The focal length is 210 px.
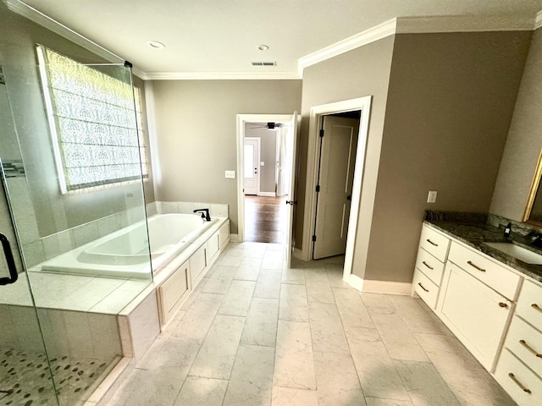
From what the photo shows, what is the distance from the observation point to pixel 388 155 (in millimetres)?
2014

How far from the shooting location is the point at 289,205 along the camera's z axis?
268 centimetres

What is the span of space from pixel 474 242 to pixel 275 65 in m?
2.79

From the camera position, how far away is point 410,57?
184 centimetres

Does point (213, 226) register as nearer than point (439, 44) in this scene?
No

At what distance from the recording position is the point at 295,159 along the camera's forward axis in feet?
8.37

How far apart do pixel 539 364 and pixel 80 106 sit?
3.72m

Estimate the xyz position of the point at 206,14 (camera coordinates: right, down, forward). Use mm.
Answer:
(-538, -1564, 1747)

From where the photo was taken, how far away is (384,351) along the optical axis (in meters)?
1.61

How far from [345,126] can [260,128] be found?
15.5 feet

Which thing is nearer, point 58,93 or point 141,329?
point 141,329

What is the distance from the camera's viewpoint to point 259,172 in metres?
7.31

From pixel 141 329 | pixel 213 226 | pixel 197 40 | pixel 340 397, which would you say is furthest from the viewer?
pixel 213 226

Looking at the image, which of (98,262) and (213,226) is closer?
(98,262)

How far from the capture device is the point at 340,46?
215 centimetres

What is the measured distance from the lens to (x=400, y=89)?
189cm

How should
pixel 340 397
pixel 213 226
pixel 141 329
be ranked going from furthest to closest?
pixel 213 226 → pixel 141 329 → pixel 340 397

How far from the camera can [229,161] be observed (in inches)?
130

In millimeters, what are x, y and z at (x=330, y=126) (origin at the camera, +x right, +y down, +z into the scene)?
(747, -959, 2633)

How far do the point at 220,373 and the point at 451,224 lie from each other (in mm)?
2268

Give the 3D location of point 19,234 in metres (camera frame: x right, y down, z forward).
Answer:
(-1.87, 0.24, 1.57)

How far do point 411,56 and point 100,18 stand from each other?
2708 millimetres

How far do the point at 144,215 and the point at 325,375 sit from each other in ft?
6.64
